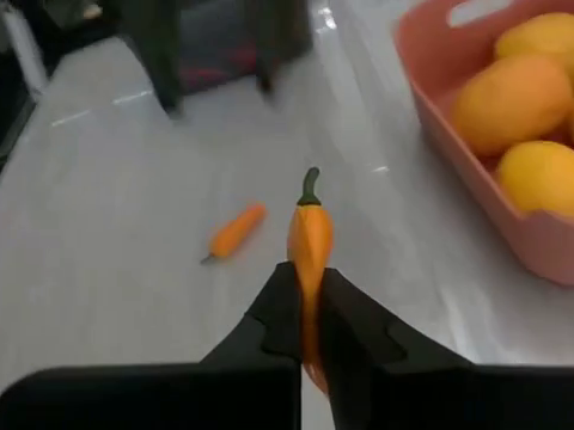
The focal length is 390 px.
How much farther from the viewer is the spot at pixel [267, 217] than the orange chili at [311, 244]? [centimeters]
~20 cm
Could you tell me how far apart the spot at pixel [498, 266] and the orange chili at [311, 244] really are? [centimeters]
~17 cm
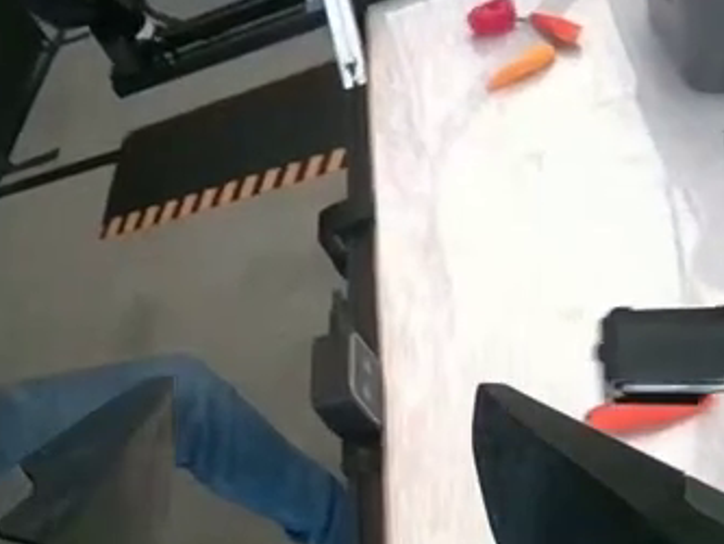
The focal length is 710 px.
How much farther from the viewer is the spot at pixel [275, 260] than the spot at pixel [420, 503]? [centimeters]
~133 cm
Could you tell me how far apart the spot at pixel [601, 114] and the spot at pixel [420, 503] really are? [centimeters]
~29 cm
